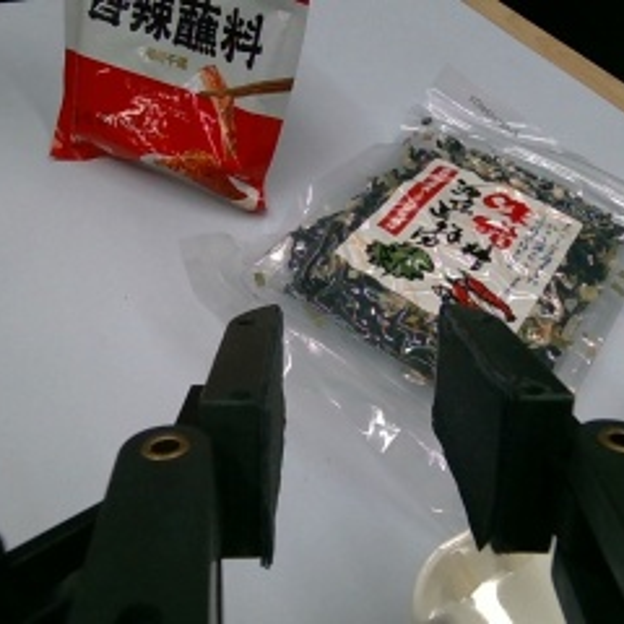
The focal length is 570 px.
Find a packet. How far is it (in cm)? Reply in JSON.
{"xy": [469, 217], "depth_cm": 32.6}
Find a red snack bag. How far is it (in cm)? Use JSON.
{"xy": [178, 63], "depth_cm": 31.8}
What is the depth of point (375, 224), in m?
0.316
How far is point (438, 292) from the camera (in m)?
0.288
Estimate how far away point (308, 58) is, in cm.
46.2
